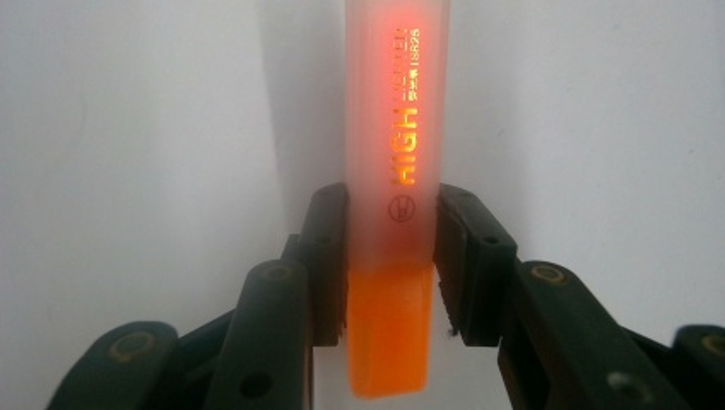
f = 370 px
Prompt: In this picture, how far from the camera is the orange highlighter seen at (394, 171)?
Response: Depth: 8.3 cm.

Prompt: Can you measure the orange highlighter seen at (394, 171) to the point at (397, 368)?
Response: They're about 5.6 cm apart.

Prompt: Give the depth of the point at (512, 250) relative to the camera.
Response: I'd estimate 7.2 cm.

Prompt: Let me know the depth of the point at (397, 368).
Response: It's roughly 10.2 cm from the lens.

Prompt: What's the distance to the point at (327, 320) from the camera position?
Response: The camera is 7.5 cm from the point at (327, 320).

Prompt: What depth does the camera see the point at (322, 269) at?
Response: 7.2 cm, roughly.

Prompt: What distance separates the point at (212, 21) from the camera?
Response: I'd say 12.5 cm.

